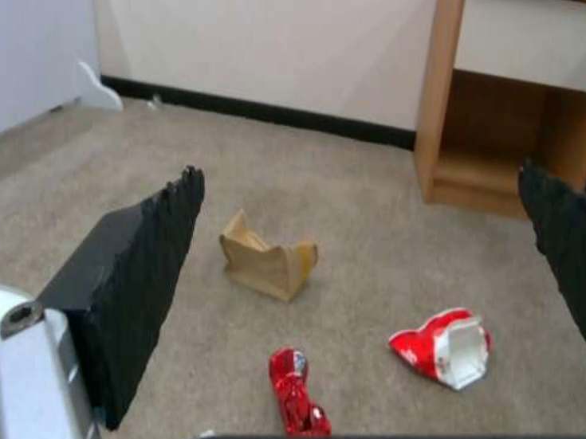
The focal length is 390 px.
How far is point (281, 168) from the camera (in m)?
1.121
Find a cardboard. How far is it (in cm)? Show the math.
Pixel: (269, 263)
Opposite edges: (219, 237), (309, 277)
Span in the image = √((309 - 219)² + (277 - 237)²) = 98 px
True span ≈ 16.8 cm
Distance from the camera = focal length · true span / span in the image = 390 · 16.8 / 98 = 66.9 cm
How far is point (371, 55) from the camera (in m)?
1.278
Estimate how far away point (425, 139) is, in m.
1.143
